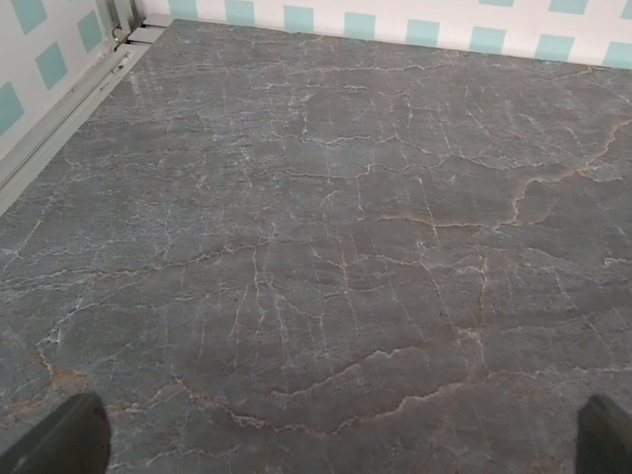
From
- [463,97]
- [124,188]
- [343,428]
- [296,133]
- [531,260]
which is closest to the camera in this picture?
[343,428]

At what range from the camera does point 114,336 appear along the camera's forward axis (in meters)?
0.24

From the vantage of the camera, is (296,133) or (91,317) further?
(296,133)

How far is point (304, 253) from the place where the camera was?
0.26 m

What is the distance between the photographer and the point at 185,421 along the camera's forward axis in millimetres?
213

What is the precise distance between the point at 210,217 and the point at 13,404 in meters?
0.12

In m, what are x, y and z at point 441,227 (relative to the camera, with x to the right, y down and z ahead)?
(0.072, -0.006, 0.271)

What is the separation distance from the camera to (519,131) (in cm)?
32.2

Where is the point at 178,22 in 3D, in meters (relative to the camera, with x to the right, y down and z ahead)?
(-0.125, -0.185, 0.419)

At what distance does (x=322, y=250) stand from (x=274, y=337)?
0.05 m

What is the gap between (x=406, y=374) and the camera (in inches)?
8.77

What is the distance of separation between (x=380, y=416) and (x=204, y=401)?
7.5 centimetres

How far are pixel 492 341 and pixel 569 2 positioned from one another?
0.30 metres

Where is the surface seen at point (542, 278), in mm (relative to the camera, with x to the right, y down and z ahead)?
(118, 19, 251)

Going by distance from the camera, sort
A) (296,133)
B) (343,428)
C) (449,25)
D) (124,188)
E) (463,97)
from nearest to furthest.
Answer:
1. (343,428)
2. (124,188)
3. (296,133)
4. (463,97)
5. (449,25)

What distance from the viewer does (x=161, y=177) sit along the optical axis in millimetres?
298

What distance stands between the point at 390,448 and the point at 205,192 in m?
0.17

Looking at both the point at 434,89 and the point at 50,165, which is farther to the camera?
the point at 434,89

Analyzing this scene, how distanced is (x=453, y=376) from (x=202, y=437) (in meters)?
0.11

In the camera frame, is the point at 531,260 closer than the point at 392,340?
No

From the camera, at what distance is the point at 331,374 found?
0.732ft

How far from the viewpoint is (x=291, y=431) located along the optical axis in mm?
210

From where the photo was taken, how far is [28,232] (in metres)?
0.27
